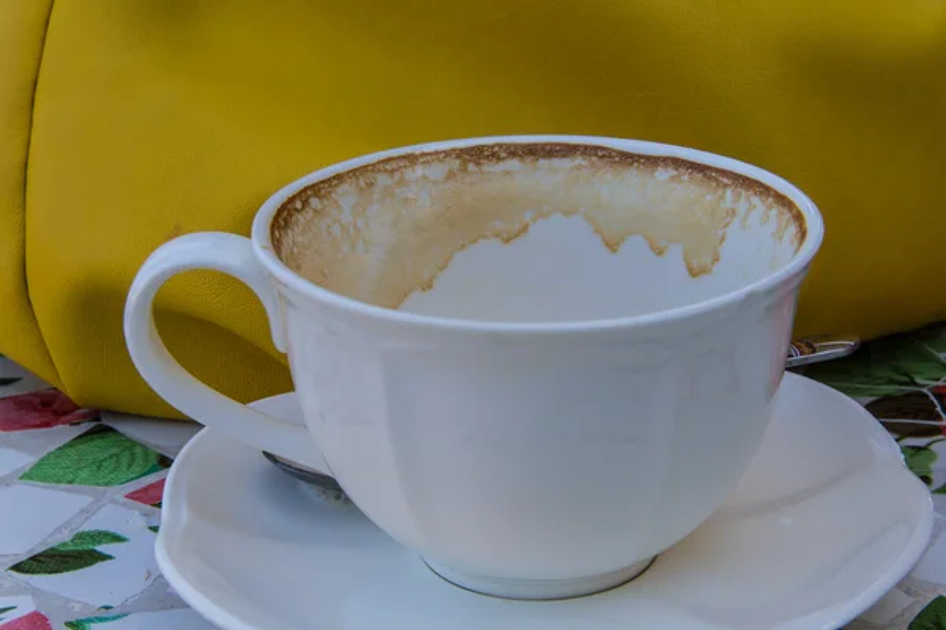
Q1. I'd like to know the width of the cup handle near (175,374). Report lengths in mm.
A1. 27mm or so.

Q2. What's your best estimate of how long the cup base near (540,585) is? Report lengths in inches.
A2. Maybe 1.5in.

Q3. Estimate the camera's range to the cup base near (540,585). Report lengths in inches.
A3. Approximately 11.2in.

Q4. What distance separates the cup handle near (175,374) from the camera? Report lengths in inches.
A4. Maybe 11.8in.

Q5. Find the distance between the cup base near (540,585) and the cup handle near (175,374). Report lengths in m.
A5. About 0.078m.

